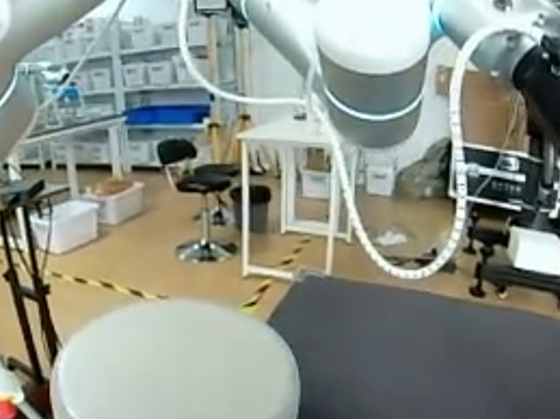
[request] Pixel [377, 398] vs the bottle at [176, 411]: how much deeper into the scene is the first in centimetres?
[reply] approx. 31 centimeters
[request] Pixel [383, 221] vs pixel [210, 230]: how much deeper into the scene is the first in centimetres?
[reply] approx. 54 centimeters
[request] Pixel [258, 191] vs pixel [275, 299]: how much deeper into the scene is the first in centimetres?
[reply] approx. 79 centimeters
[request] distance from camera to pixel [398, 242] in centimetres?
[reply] approx. 287 centimeters
